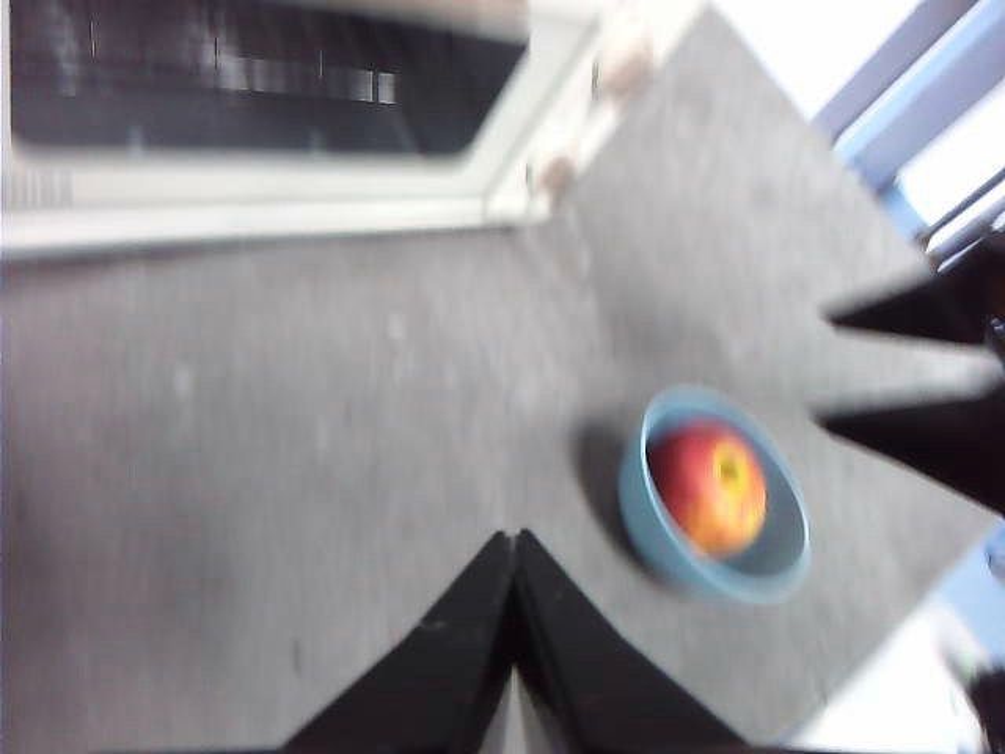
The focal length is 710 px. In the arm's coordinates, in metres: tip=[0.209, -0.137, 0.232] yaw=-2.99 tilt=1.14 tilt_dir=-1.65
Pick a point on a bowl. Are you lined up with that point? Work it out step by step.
Bowl: at (652, 520)
Spot straight below the gripper: below the picture
Error right in the picture ≈ 0.170 m
Error up in the picture ≈ 0.140 m
Picture right, in the arm's axes = (cos(yaw), sin(yaw)) = (cos(-2.99), sin(-2.99)) = (-0.989, -0.151)
Picture up, in the arm's axes = (-sin(yaw), cos(yaw)) = (0.151, -0.989)
Move = error right × picture right + error up × picture up = 0.170 × (-0.989, -0.151) + 0.140 × (0.151, -0.989) = (-0.147, -0.164) m
New position = tip + move = (0.209, -0.137) + (-0.147, -0.164) = (0.062, -0.301) m
Distance to move = √((-0.147)² + (-0.164)²) = 0.220 m
Lined up (within 0.02 m)? 0.220 ≥ 0.02, so no
